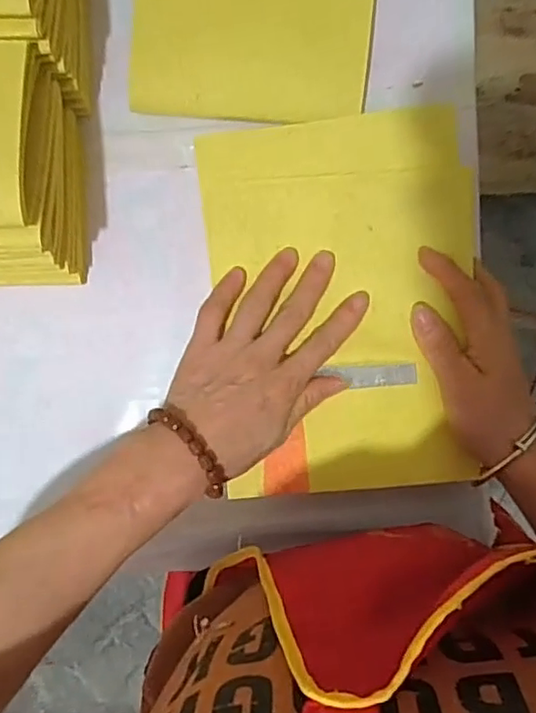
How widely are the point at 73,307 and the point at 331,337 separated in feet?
0.673

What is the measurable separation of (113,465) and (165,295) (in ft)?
0.524

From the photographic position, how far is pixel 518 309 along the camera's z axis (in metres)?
1.326

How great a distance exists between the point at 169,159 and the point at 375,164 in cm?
15.2

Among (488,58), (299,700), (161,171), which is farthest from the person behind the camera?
(488,58)

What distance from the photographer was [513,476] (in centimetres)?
35.7

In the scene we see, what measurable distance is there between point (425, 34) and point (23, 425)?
1.344ft

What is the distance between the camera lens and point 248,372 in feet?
1.174

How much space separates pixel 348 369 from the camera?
15.29 inches

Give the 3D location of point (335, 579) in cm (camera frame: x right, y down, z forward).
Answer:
(3.3, 11.0, 29.7)

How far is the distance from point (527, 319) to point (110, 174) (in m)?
1.104

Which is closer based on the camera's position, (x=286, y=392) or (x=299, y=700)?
(x=299, y=700)

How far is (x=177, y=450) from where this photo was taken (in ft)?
1.089

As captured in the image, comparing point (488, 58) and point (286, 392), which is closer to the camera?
point (286, 392)

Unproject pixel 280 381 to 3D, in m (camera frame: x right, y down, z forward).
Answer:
(0.007, 0.015, 0.354)

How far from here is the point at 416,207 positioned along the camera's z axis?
37.2 cm

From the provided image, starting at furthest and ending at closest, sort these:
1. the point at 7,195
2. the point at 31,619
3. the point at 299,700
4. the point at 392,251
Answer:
the point at 392,251, the point at 7,195, the point at 31,619, the point at 299,700

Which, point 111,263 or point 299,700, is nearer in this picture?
point 299,700

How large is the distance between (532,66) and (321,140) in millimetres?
1048

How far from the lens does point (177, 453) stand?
331 mm

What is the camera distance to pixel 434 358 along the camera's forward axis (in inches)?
14.61

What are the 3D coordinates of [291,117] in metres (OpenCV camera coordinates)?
(0.016, -0.168, 0.431)

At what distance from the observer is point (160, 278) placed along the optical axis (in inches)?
17.78
